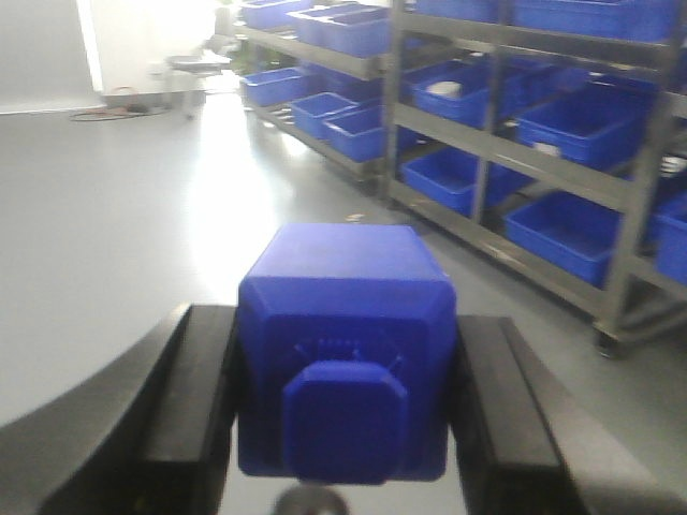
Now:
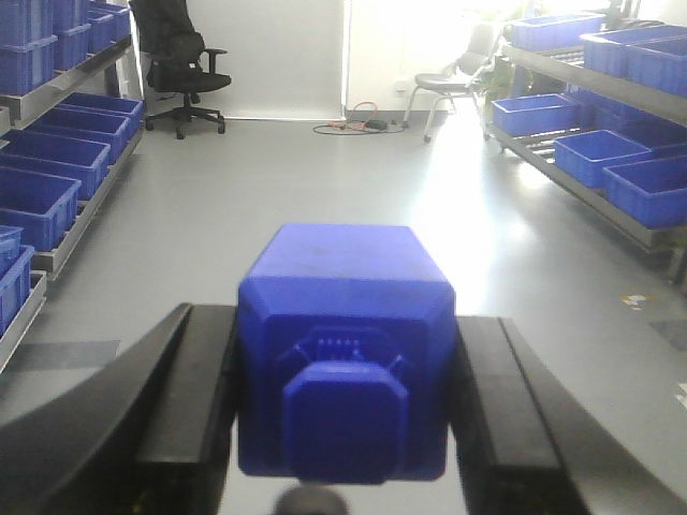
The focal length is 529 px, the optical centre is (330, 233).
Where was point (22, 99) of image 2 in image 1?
out of view
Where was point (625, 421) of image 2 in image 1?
[534, 338]
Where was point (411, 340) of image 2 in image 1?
moved
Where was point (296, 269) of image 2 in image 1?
moved
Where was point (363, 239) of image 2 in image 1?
moved
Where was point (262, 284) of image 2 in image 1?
on the gripper
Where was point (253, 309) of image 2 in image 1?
on the gripper
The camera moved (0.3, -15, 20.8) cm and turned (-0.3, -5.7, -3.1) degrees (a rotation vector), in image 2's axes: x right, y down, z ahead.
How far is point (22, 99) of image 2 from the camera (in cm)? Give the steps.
Same point in image 1: out of view, so can't triangulate
Depth by eye ≈ 165.0 cm
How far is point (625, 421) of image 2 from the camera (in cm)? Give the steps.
Same point in image 1: (534, 338)
Lens distortion: small
Corrected for the turn = (534, 338) rotated by (0.3, 5.7, 3.1) degrees = (590, 353)
Shift in y = 353 - 421 = -68 px
Pixels from centre = 353 - 233 = 120 px
Depth = (focal length · move down - pixels from centre · move ahead) / shift = (529 · (-15) - 120 · 20.8) / (-68) = (-7935 - 2496) / (-68) = -10431 / (-68) = 153.4 cm
